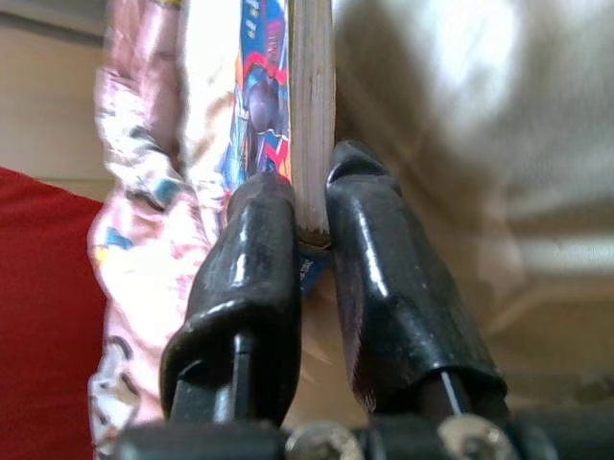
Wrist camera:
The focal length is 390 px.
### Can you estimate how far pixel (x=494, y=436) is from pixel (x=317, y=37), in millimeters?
83 millimeters.

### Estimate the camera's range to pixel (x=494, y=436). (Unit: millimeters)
55 millimeters.

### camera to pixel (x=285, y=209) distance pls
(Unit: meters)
0.073 meters.

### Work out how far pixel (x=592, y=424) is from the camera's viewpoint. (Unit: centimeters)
5.4 centimeters.

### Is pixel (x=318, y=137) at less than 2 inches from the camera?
No.

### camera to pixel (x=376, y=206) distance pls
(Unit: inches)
2.8 inches.

